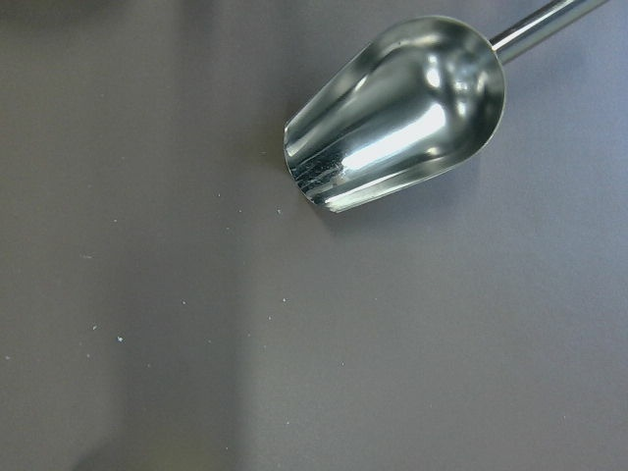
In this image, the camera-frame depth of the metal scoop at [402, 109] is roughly 30 centimetres.
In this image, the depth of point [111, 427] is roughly 32 centimetres.
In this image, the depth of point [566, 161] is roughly 33 centimetres.
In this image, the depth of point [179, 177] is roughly 32 centimetres.
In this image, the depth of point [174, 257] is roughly 32 centimetres.
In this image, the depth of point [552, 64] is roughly 33 centimetres.
